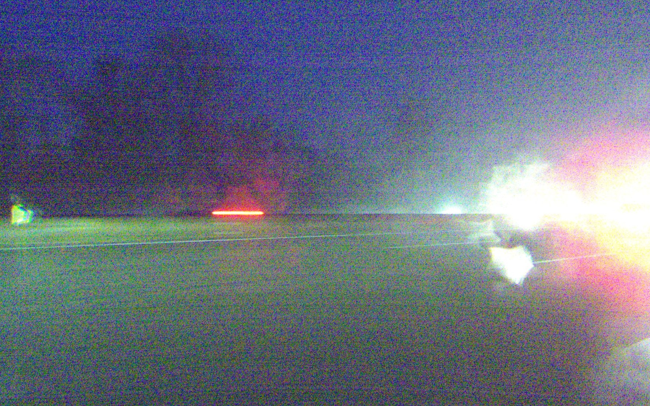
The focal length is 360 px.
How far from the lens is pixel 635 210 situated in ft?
53.8

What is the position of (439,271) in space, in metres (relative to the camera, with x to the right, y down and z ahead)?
(2.43, 1.39, 7.76)

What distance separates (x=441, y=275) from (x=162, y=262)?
6.00m

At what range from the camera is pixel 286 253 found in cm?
960

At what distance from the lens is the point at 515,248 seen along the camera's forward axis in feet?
37.6

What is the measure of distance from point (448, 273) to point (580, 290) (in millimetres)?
2200

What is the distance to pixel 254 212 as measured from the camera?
17675mm

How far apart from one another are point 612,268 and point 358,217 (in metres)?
10.3

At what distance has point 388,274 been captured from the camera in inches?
292

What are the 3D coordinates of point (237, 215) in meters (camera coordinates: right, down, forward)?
(-3.47, 0.48, 14.30)

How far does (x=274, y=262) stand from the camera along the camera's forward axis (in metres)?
8.48

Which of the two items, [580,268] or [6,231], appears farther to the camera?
[6,231]

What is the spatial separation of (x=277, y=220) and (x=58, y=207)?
8270mm

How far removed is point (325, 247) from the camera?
10.7 m

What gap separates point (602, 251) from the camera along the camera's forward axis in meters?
11.5

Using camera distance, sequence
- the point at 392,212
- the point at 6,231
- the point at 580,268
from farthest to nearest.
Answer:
1. the point at 392,212
2. the point at 6,231
3. the point at 580,268

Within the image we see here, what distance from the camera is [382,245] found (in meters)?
11.5

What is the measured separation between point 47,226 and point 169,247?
14.2ft

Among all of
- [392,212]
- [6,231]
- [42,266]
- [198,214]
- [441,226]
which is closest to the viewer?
[42,266]

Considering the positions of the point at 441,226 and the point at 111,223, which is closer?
the point at 111,223

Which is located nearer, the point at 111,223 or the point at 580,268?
the point at 580,268

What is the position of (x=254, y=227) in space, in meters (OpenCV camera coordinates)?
(-2.86, 0.93, 14.58)

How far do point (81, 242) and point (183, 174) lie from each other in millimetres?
57883
